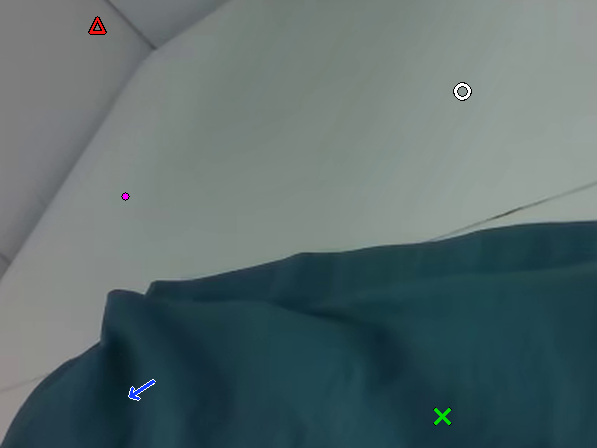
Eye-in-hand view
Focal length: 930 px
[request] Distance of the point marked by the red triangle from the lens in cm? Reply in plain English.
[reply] 125.1 centimetres.
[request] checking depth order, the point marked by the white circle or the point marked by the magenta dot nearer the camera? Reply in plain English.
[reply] The point marked by the white circle, I think.
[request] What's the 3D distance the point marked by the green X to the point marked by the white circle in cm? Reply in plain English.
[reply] roughly 26.1 centimetres
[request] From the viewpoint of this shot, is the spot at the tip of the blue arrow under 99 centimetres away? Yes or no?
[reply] yes
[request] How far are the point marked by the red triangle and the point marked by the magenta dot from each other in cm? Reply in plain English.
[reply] The distance is about 39.6 centimetres.
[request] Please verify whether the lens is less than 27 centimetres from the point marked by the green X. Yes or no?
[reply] no
